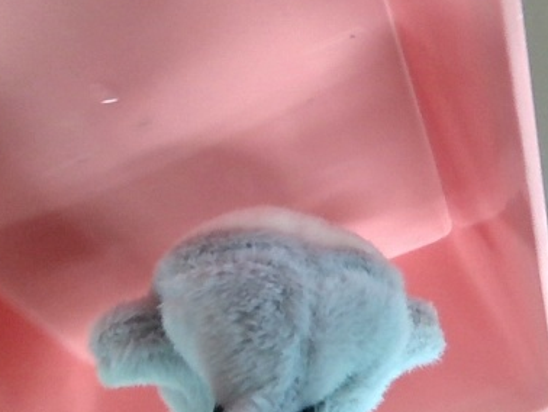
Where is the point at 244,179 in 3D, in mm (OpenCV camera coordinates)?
(-13, -12, 250)

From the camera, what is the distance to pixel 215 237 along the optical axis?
15.5 centimetres

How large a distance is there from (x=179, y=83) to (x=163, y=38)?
0.062 ft

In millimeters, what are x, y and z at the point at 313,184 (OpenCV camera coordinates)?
(19, -10, 256)

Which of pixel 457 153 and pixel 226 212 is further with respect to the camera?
pixel 226 212

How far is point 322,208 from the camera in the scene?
26.7 centimetres

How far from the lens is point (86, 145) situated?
0.754 ft

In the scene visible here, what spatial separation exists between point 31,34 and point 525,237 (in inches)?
6.93

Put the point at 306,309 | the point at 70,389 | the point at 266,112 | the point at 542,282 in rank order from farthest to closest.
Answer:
the point at 70,389 > the point at 266,112 > the point at 542,282 > the point at 306,309

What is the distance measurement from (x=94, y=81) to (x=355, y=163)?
11.4cm

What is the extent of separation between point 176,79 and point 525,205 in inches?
5.23

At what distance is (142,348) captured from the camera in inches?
5.95

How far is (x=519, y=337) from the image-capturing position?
0.229 metres

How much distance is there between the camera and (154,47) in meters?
0.205

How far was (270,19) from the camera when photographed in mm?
202

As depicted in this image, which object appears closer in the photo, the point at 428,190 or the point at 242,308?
the point at 242,308

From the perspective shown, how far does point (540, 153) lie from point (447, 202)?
1.95 inches

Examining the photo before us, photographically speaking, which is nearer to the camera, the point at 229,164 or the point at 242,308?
the point at 242,308

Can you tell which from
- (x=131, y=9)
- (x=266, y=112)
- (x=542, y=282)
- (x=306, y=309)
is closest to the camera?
(x=306, y=309)

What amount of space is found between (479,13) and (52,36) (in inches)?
5.78

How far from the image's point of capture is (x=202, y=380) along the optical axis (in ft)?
0.473

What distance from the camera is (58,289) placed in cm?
28.4

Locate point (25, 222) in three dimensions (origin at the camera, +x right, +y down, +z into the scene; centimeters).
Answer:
(-10.9, 0.7, 25.4)
